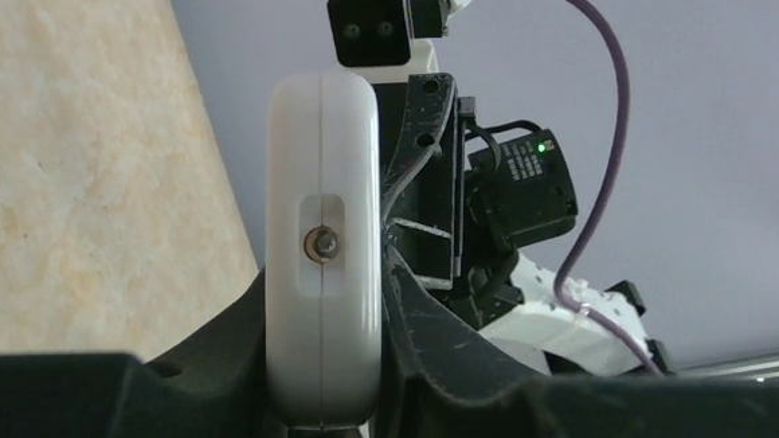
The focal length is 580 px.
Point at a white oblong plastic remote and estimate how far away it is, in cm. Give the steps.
Position in the image: (323, 159)
Opposite edges: (320, 74), (324, 427)
Span in pixels = √((324 - 320)² + (427 - 74)²) = 353 px
Physical span ≈ 5.4 cm
Depth = focal length · physical span / span in pixels = 580 · 5.4 / 353 = 8.9 cm
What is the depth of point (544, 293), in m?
0.44
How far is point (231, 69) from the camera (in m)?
0.84
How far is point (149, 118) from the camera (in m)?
0.63
